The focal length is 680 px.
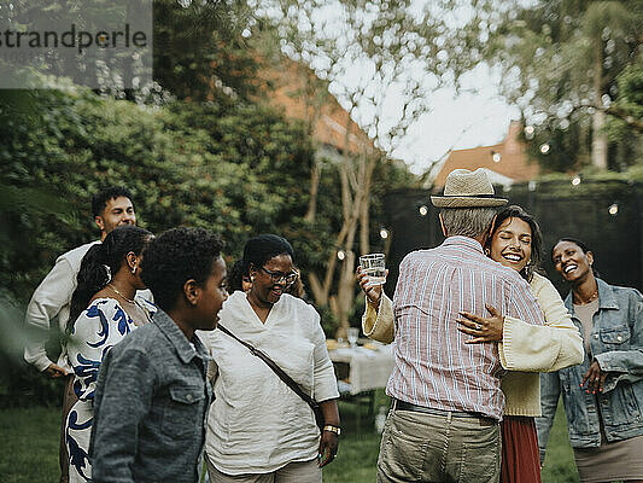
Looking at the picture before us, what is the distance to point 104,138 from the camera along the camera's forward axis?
27.8 ft

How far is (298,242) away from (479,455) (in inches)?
353

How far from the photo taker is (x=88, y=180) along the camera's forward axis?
8071 mm

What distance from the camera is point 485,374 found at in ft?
7.95

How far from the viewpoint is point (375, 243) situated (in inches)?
480

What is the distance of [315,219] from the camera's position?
11582 millimetres

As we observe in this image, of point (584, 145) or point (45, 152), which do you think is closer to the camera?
point (45, 152)

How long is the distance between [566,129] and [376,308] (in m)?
13.1

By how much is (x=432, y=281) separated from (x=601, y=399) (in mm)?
1610

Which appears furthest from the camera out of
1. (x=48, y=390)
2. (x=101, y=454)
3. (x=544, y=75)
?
(x=544, y=75)

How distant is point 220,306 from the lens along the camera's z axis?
203 centimetres

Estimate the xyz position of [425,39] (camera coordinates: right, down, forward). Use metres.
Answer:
(1.73, -3.36, 11.27)

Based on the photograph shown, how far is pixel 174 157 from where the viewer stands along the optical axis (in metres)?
9.07

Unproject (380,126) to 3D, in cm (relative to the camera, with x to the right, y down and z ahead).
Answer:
(101, -197, 1160)

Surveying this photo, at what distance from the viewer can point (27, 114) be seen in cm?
88

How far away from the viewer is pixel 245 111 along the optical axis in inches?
437

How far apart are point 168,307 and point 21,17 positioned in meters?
1.03

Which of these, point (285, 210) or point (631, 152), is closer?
point (285, 210)

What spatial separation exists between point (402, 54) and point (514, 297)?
9.42m

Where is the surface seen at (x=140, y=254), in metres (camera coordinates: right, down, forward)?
(-0.76, 0.05, 2.88)

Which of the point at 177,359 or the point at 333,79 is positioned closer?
the point at 177,359

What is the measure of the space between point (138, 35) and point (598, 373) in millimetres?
7760

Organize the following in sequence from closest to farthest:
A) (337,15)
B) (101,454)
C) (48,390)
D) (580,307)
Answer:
1. (101,454)
2. (580,307)
3. (48,390)
4. (337,15)
